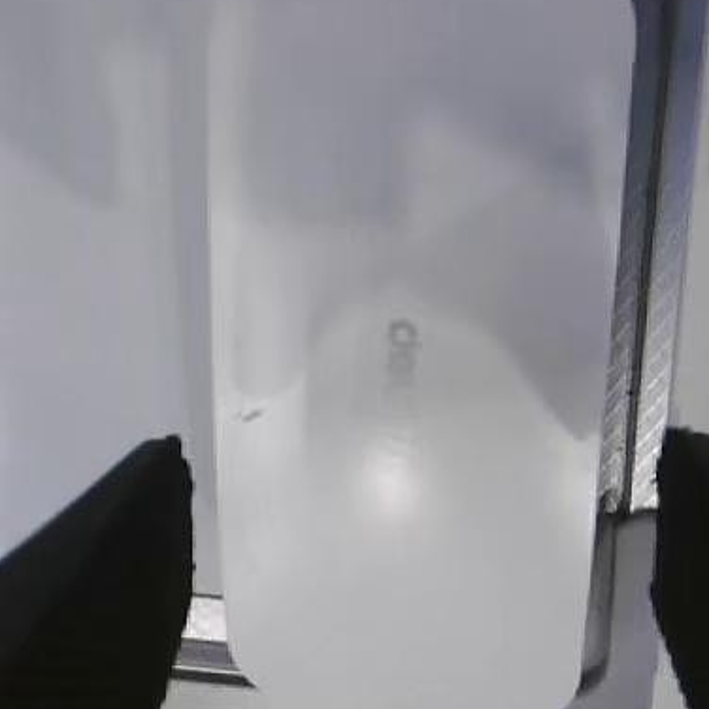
distance, fingertips to the eraser (cm): 3.7
